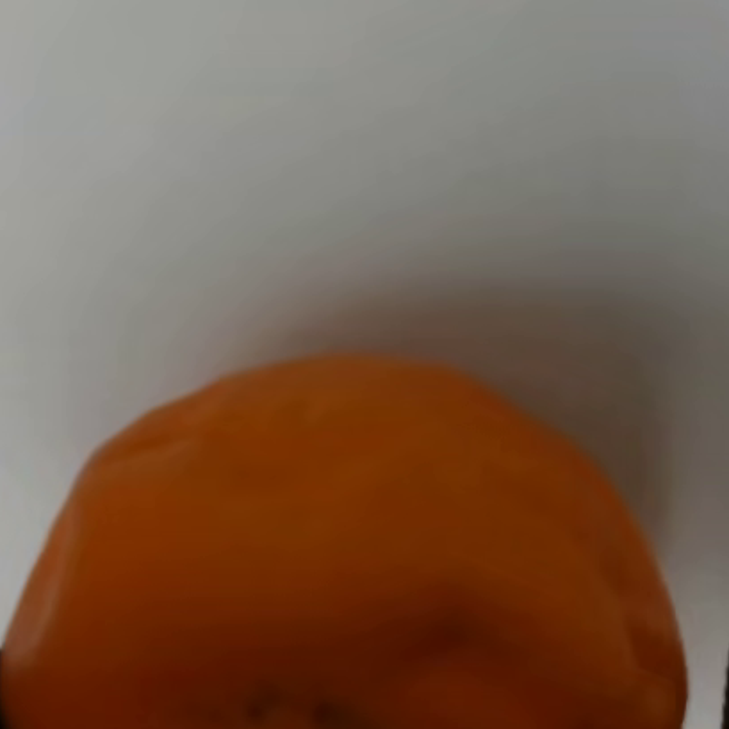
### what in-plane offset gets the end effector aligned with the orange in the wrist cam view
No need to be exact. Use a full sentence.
The end effector points straight at the orange after shifting 0 centimetres left and 3 centimetres up.

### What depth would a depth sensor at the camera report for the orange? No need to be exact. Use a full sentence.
Measured from the camera, the orange is 9 centimetres away.

